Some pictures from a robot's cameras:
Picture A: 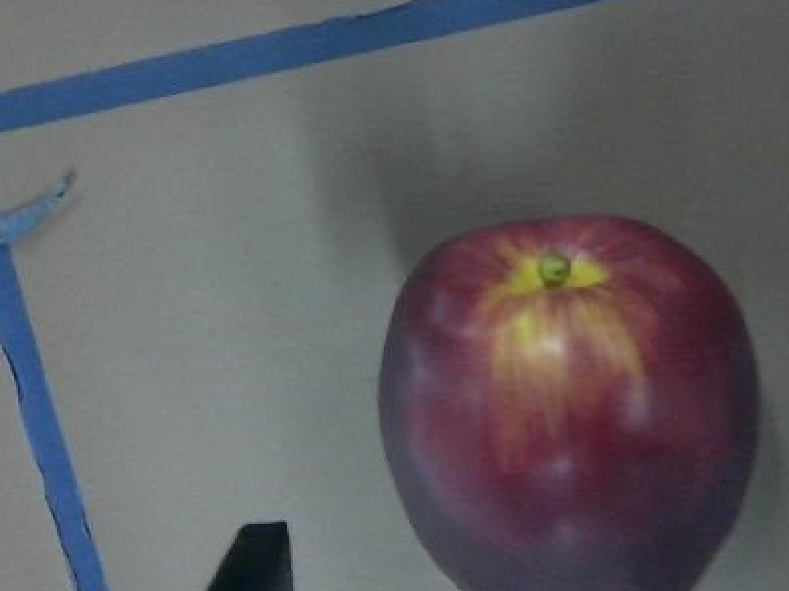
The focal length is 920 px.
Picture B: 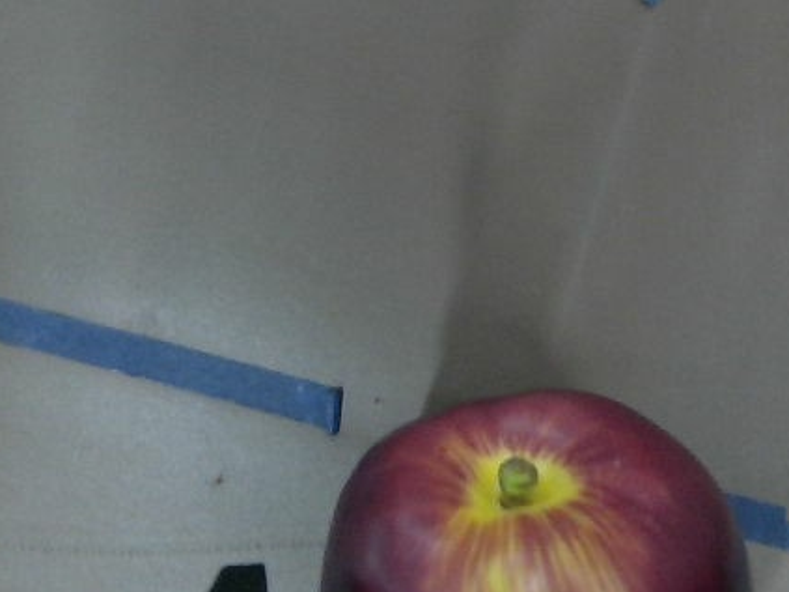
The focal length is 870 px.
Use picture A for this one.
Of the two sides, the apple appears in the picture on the right.
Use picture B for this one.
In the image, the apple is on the right.
